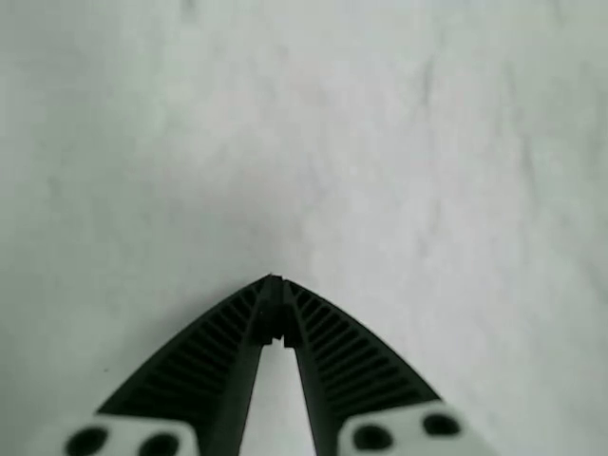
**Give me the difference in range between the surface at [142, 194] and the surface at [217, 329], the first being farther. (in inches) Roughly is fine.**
1

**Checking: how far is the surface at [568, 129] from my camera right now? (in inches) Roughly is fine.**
5

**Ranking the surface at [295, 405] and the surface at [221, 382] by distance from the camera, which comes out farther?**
surface at [295, 405]

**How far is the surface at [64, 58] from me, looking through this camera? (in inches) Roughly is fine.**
5

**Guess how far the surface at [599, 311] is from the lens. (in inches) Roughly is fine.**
5

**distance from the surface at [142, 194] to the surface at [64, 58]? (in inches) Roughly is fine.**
2

